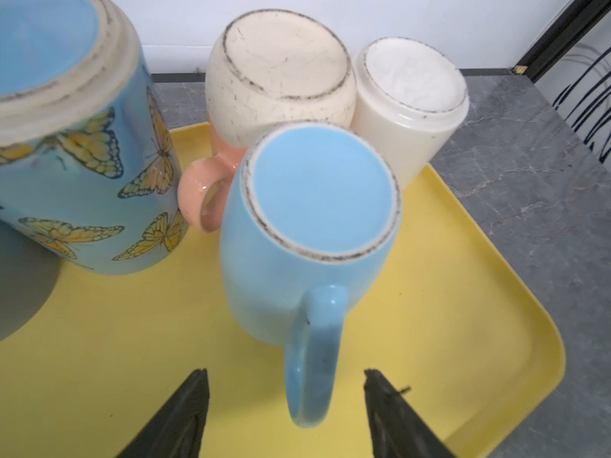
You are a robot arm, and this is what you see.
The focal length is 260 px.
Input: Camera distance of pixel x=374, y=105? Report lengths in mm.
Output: Approximately 160 mm.
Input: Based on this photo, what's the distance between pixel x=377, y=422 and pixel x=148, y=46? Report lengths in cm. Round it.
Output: Approximately 33 cm.
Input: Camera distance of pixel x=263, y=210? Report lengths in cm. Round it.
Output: Approximately 8 cm.
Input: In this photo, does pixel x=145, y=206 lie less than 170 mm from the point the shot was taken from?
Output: Yes.
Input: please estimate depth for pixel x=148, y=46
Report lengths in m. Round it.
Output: Approximately 0.25 m.
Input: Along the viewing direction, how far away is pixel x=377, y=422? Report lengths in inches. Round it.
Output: Approximately 3 in.
